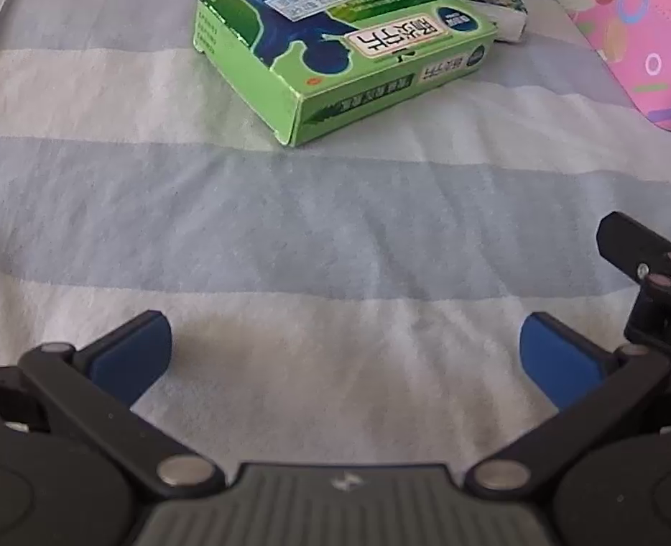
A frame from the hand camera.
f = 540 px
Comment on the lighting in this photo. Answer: The lighting is soft and somewhat dim, with no harsh shadows on the cloth.
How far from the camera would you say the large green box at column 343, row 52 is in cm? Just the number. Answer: 19.5
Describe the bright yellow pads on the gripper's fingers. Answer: The pads on the gripper's fingers are blue, not yellow.
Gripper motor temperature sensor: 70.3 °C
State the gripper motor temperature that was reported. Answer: The reported gripper motor temperature is 70.3 °C.
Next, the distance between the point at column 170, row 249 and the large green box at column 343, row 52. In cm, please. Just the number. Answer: 10.0
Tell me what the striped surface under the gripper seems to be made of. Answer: It seems to be made of soft woven fabric, like a bedsheet.
